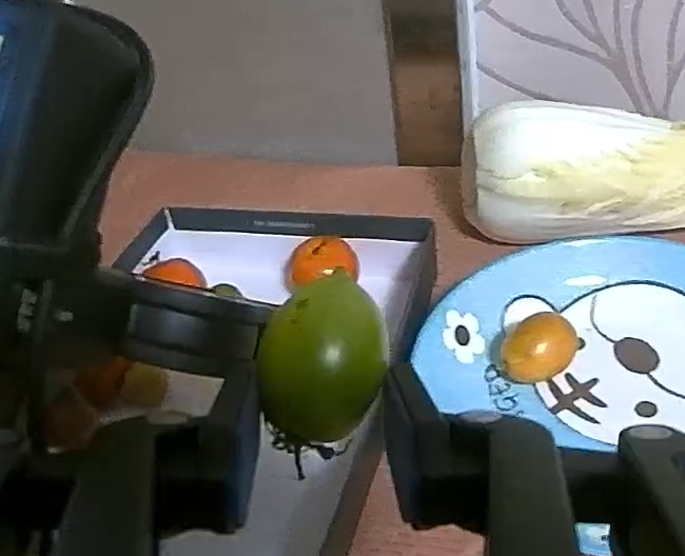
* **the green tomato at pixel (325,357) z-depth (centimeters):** 14
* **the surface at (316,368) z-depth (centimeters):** 14
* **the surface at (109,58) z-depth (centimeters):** 15
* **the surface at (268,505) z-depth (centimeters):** 33
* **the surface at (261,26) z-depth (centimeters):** 58
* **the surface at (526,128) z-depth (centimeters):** 43
